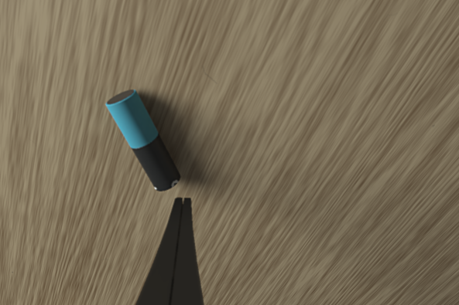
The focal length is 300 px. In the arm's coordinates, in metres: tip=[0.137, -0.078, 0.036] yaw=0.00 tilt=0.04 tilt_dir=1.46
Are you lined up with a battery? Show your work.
Battery: at (144, 139)
Spot straight below the gripper: (189, 155)
Offset right in the image: about -0.019 m
Offset up in the image: about 0.018 m
Image right, in the arm's axes = (cos(yaw), sin(yaw)) = (cos(0.00), sin(0.00)) = (1.000, 0.000)
Image up, in the arm's axes = (-sin(yaw), cos(yaw)) = (0.000, 1.000)
Move = offset right * image right + offset up * image up = -0.019 * (1.000, 0.000) + 0.018 * (0.000, 1.000) = (-0.019, 0.018) m
New position = tip + move = (0.137, -0.078) + (-0.019, 0.018) = (0.118, -0.060) m
Distance to move = sqrt((-0.019)^2 + 0.018^2) = 0.026 m
Lined up (within 0.02 m)? 0.026 >= 0.02, so no
